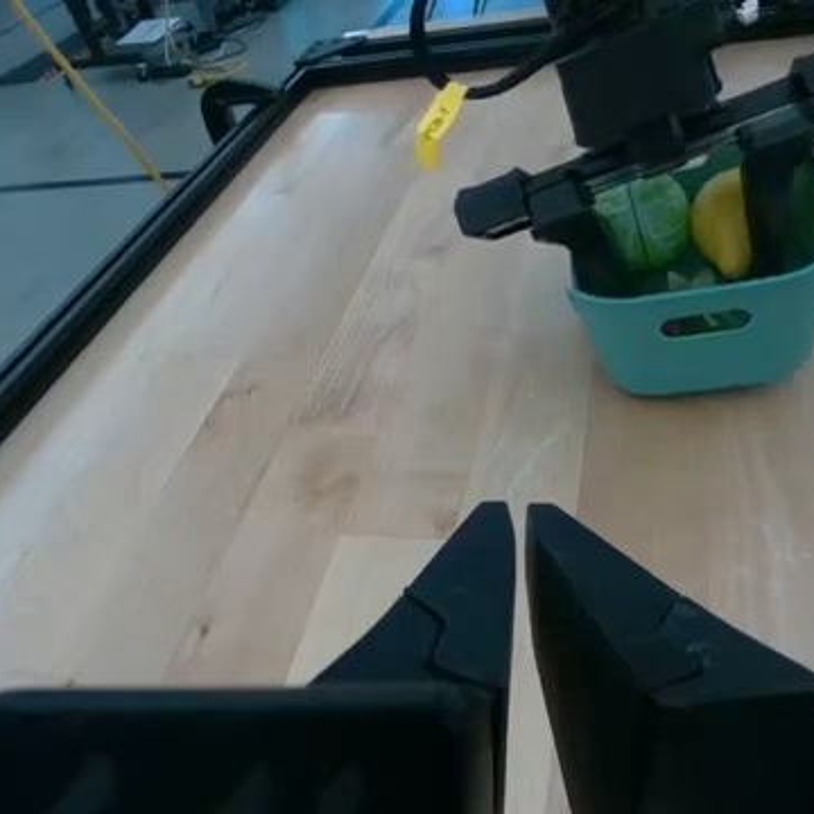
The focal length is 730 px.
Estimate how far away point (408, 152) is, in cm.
57.3
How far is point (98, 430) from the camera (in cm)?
37.9
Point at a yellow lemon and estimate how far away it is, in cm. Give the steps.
Position in the image: (720, 220)
Endpoints: (693, 228), (747, 221)
Span in the image = √((747 - 693)² + (228 - 221)²) = 54 px
Physical span ≈ 2.3 cm
Distance = focal length · physical span / span in the image = 730 · 2.3 / 54 = 31.1 cm
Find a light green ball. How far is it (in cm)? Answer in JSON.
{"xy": [645, 227], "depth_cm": 32.7}
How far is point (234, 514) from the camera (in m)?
0.318
